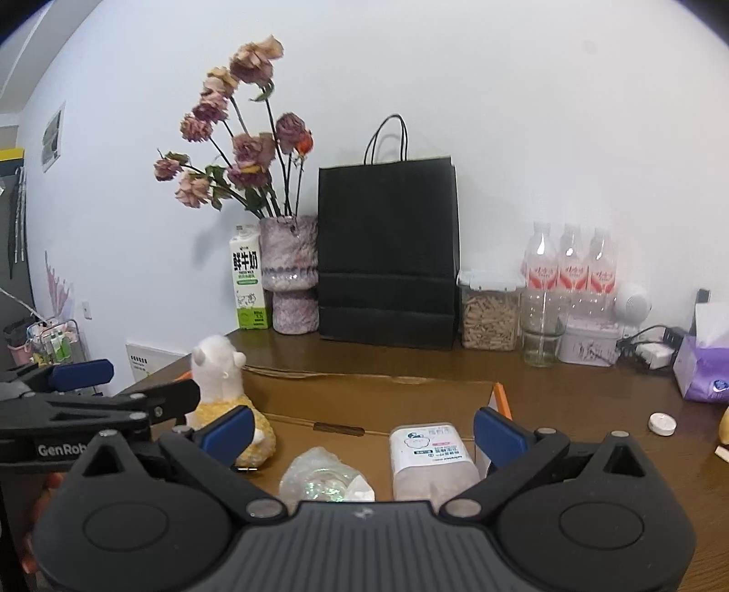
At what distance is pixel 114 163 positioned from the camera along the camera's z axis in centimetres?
90.3

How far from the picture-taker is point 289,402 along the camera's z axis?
1.224 ft

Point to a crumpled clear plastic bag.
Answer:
[319, 478]

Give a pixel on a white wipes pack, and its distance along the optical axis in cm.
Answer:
(431,460), 24.6 cm

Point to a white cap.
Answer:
[662, 424]

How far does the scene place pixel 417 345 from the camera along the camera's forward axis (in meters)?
0.591

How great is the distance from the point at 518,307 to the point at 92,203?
1.564 metres

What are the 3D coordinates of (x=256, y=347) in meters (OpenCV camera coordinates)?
(-0.209, 0.036, 0.632)

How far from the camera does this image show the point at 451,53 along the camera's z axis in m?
0.499

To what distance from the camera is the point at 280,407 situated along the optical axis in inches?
14.90

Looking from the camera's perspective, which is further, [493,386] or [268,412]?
[268,412]

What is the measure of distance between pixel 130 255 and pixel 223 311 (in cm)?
50.6

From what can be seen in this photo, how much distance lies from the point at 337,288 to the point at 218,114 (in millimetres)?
392

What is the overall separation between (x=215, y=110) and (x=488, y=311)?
22.82 inches

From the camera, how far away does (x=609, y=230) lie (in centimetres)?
50.2

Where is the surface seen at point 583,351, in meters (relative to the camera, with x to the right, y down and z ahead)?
(0.360, 0.038, 0.477)

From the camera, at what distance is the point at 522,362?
0.509 m

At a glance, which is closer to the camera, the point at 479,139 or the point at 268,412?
the point at 268,412

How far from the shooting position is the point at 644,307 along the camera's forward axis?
18.52 inches

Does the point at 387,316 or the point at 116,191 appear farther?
the point at 116,191
